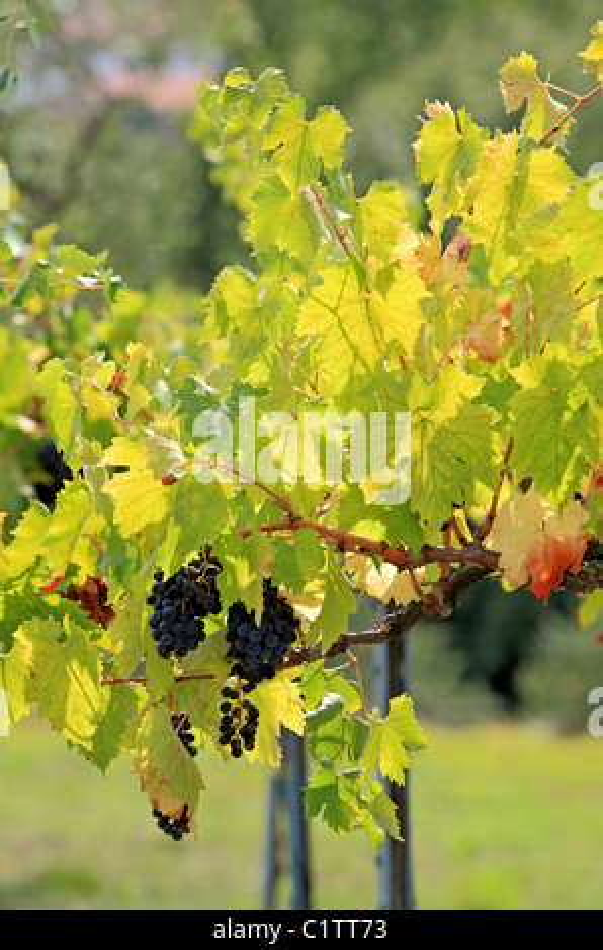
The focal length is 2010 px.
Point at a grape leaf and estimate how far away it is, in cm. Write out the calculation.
Position in the image: (63, 676)
Opposite edges: (41, 619), (90, 746)
Size in the image = √((90 - 41)² + (746 - 619)²) = 136 px
Physical size ≈ 11.2 cm
Depth = focal length × physical size / size in the image = 2010 × 11.2 / 136 = 165.5 cm
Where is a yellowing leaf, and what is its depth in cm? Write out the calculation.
Position in the image: (361, 322)
Opposite edges: (302, 334), (427, 294)
Size in the image = √((427 - 302)² + (334 - 294)²) = 131 px
Physical size ≈ 10.4 cm
Depth = focal length × physical size / size in the image = 2010 × 10.4 / 131 = 159.6 cm
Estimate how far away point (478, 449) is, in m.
1.55
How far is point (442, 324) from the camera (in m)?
1.69
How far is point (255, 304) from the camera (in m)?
1.67
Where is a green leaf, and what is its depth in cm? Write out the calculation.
Position in the image: (450, 443)
Opposite edges: (438, 530), (456, 368)
Size in the image = √((456 - 438)² + (530 - 368)²) = 163 px
Physical size ≈ 12.5 cm
Depth = focal length × physical size / size in the image = 2010 × 12.5 / 163 = 154.1 cm
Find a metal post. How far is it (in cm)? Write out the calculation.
Position in the image: (399, 795)
Opposite edges: (391, 641), (397, 908)
Size in the image = √((397 - 391)² + (908 - 641)²) = 267 px
Physical size ≈ 31.4 cm
Depth = focal length × physical size / size in the image = 2010 × 31.4 / 267 = 236.4 cm
